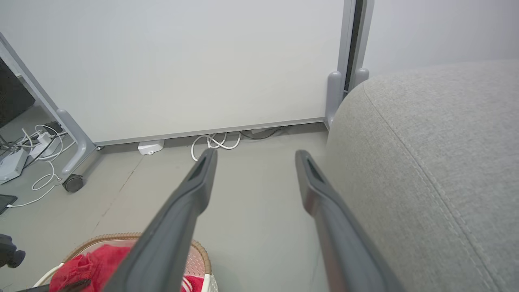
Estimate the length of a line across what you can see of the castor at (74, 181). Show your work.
True size ≈ 6.9 cm
Edge pixels: (66, 190), (81, 176)
Apparent size = √((81 - 66)² + (190 - 176)²) = 21 px
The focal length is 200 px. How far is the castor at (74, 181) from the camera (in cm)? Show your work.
Depth = focal length × true size / apparent size = 200 × 6.9 / 21 = 65.7 cm
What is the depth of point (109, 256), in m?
0.321
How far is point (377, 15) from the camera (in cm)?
49.5
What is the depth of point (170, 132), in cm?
75.2
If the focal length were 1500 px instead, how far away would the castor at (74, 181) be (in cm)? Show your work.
Depth = focal length × true size / apparent size = 1500 × 6.9 / 21 = 492.9 cm
